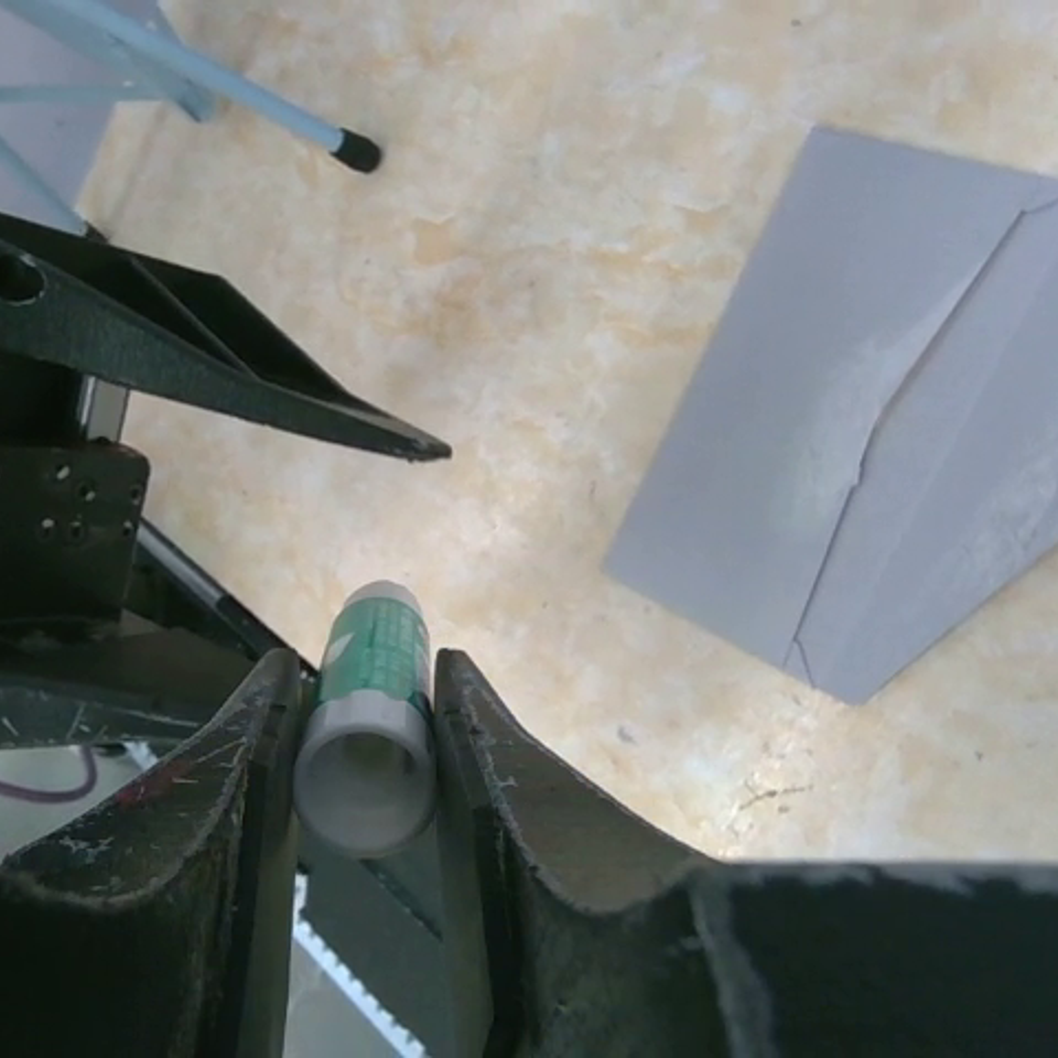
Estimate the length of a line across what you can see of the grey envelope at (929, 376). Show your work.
Actual size ~ 22.0 cm
Edge pixels: (789, 671), (1026, 173)
Apparent size = sqrt((1026 - 789)**2 + (671 - 173)**2) = 552 px
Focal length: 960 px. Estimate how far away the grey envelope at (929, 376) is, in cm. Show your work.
Depth = focal length * actual size / apparent size = 960 * 22.0 / 552 = 38.3 cm
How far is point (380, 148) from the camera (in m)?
0.554
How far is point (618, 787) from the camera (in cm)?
44.8
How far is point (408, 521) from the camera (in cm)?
52.5
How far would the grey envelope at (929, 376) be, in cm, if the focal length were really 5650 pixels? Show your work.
Depth = focal length * actual size / apparent size = 5650 * 22.0 / 552 = 225.2 cm
